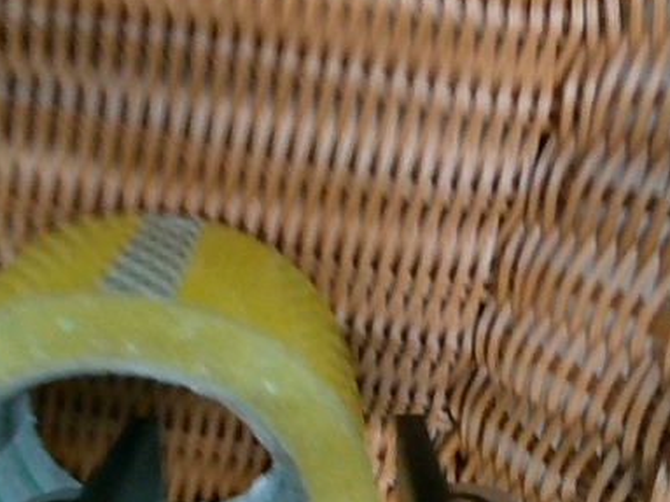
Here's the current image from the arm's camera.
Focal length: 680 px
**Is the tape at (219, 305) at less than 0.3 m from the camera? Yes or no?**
Yes

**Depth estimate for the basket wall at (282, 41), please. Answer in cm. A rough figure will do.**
15 cm.

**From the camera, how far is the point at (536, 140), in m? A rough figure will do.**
The depth is 0.17 m.

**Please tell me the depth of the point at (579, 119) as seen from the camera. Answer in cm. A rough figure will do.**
I'd estimate 16 cm.

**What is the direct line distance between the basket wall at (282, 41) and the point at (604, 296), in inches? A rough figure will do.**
Roughly 4 in.

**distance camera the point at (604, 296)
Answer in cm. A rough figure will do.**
It's about 15 cm away.

